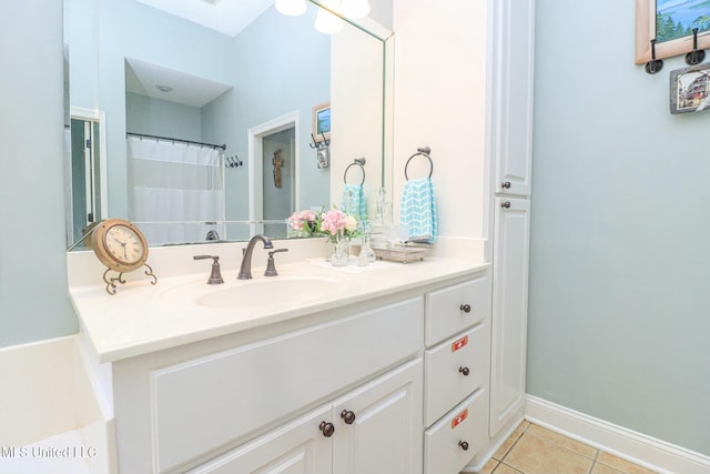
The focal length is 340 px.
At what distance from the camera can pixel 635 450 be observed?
146 centimetres

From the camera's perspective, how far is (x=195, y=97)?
3.83 feet

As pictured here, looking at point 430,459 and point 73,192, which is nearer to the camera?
point 73,192

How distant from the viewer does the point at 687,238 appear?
1.32 metres

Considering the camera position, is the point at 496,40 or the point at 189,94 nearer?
the point at 189,94

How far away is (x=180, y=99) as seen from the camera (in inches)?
44.8

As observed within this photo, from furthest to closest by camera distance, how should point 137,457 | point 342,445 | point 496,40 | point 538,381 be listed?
point 538,381 > point 496,40 > point 342,445 > point 137,457

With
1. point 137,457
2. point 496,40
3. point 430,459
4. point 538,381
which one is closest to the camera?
point 137,457

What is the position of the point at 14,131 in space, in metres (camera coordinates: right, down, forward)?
(-0.83, -0.26, 0.83)

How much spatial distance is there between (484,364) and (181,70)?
1576mm

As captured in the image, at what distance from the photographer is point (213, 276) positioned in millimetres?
1027

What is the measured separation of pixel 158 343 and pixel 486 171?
1.28 m

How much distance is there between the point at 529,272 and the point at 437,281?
2.84ft

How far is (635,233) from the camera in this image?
4.69ft

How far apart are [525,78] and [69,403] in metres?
2.07

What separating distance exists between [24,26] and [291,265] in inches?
38.9

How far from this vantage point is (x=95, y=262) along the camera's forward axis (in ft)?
3.08

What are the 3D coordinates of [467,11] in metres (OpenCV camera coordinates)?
(0.47, -0.94, 1.41)

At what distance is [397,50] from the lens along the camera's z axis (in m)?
1.72

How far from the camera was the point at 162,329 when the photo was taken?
0.59 m

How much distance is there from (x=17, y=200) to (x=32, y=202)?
0.03m

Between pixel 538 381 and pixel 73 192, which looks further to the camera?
pixel 538 381

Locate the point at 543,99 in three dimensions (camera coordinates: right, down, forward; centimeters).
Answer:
(92, -67, 166)
